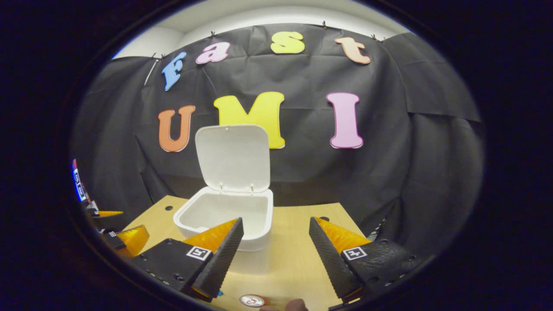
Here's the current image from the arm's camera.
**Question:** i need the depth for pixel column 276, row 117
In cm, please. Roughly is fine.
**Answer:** 60 cm

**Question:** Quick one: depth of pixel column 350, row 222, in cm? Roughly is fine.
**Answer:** 52 cm

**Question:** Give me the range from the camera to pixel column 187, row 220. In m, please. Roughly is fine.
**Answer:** 0.23 m

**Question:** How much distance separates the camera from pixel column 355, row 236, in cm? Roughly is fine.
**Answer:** 9 cm

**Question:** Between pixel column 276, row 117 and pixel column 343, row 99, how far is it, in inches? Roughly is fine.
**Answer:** 13 in

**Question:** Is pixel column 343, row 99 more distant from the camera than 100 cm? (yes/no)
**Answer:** no

